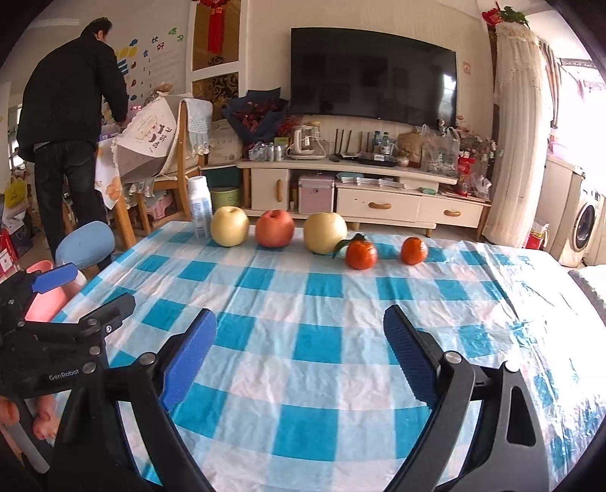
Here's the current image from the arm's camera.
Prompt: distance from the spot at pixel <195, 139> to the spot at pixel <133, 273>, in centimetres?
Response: About 115.6 cm apart.

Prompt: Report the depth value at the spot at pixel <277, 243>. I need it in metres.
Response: It's 0.433 m away.

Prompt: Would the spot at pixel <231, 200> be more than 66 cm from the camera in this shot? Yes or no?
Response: yes

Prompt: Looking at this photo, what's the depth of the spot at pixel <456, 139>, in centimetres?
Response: Maybe 111.1 cm.

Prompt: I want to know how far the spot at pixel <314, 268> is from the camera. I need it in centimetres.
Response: Somewhere near 39.0 cm.

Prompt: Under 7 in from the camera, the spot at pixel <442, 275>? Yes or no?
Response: no

